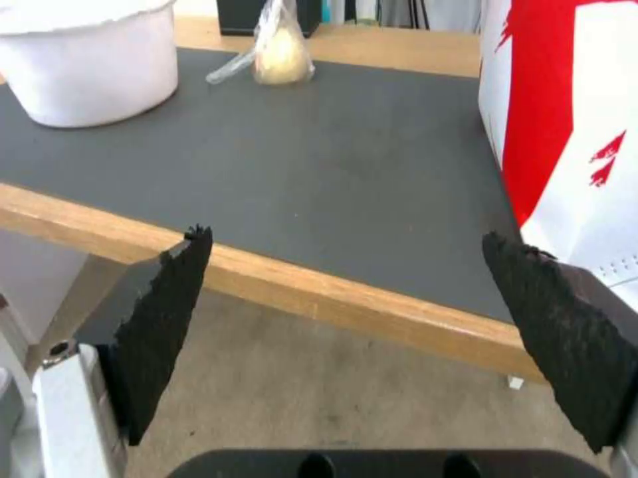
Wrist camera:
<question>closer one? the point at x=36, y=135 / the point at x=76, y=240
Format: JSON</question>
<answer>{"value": "point at x=76, y=240"}</answer>
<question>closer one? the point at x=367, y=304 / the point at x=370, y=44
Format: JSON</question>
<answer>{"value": "point at x=367, y=304"}</answer>
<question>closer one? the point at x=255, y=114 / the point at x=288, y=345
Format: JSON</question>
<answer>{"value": "point at x=255, y=114"}</answer>
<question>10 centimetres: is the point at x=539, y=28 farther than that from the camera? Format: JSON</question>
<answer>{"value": true}</answer>
